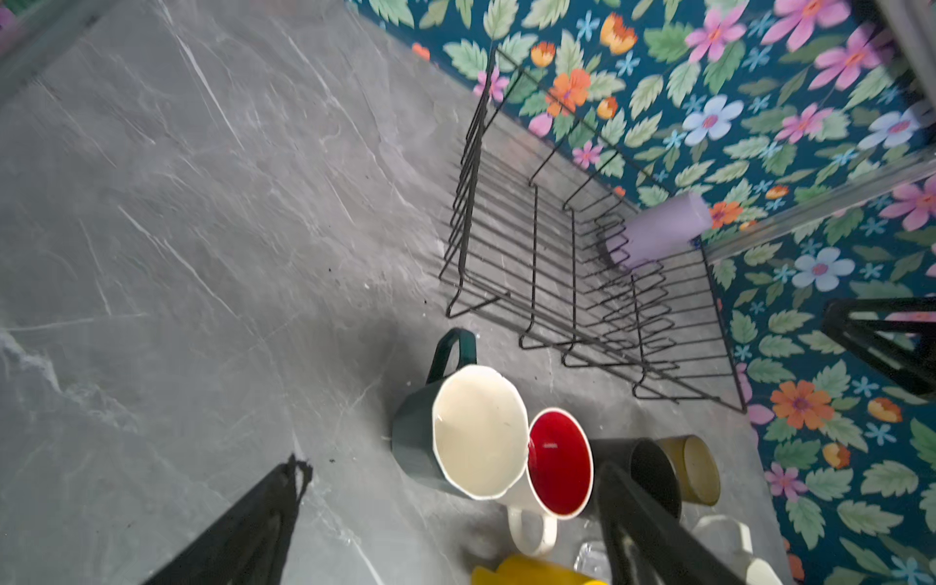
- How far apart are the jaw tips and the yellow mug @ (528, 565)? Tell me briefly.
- My estimate: 27.2 cm.
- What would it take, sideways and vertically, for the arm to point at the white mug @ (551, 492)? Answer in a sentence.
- The move is 10.1 cm to the right and 21.2 cm down.
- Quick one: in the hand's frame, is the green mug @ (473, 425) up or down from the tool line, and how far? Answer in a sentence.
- The TCP, moving up or down in the end effector's frame to center on the green mug @ (473, 425), needs to go 13.8 cm down.
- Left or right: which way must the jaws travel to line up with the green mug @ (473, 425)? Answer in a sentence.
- I'd say right.
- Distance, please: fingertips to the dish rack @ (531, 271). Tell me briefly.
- 41.6 cm.
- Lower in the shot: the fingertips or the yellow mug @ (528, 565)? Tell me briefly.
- The yellow mug @ (528, 565) is lower in the shot.
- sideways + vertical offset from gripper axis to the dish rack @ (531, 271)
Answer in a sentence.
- To line the gripper up with the dish rack @ (531, 271) in its own frame, it should move 12.7 cm to the right and 9.7 cm down.
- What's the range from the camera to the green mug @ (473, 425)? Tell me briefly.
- Close to 28.9 cm.
